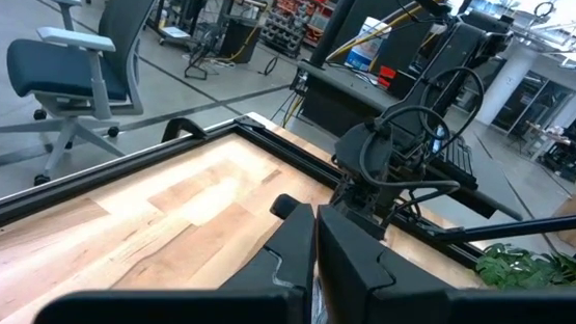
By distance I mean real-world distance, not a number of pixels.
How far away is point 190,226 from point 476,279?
0.545m

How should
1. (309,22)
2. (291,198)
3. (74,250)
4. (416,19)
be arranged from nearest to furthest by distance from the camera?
1. (74,250)
2. (291,198)
3. (416,19)
4. (309,22)

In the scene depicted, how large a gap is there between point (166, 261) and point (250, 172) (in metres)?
0.281

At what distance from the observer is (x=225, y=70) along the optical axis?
4.070 metres

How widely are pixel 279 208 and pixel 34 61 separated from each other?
1.525 meters

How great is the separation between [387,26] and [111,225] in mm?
1156

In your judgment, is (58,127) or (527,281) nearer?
(527,281)

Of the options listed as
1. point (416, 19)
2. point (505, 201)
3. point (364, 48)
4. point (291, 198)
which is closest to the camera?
point (291, 198)

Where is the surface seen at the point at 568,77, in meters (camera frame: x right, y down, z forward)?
(3.934, -1.189, 4.710)

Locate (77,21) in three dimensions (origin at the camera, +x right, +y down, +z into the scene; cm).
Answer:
(-215.7, -144.0, 337.3)

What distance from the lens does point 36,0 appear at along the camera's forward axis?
3.505 meters

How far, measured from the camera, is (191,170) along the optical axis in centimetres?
57.7

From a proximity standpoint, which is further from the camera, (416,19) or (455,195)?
(416,19)

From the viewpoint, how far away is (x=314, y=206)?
0.638 m

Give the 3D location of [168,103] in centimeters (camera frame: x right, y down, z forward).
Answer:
(-97.4, -47.8, 272.1)

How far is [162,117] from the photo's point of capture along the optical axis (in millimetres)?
2469

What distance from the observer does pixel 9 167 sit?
151.9 centimetres

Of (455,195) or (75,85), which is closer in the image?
(455,195)

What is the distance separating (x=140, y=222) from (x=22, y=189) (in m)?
1.407

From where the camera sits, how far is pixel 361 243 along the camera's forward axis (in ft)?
0.252

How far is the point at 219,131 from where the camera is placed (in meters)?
0.714

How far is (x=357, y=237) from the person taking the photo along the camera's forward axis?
8.1 centimetres
